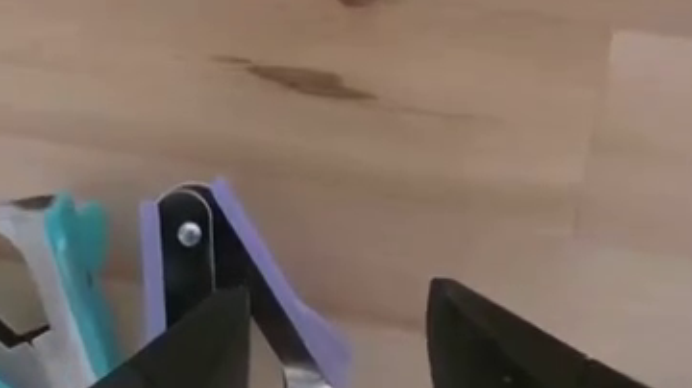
Straight-line distance from the fingertips of the gripper to the teal staple remover at <31, 367>: greater than 10 cm?
No.
Would a person carrying the purple staple remover at <206, 254> over to the teal staple remover at <31, 367> have to move it toward the right or the left side of the photo?
left
On the screen, which way vertically is the purple staple remover at <206, 254> from the teal staple remover at <31, 367>? Up or down?
up
